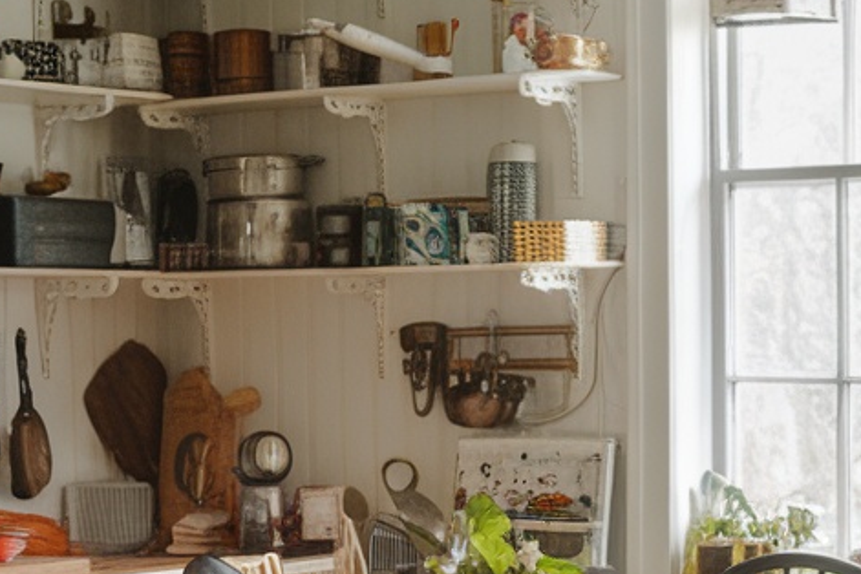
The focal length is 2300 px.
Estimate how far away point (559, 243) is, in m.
4.859
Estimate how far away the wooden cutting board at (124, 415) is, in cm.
565.2
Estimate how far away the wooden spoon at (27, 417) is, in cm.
530.1
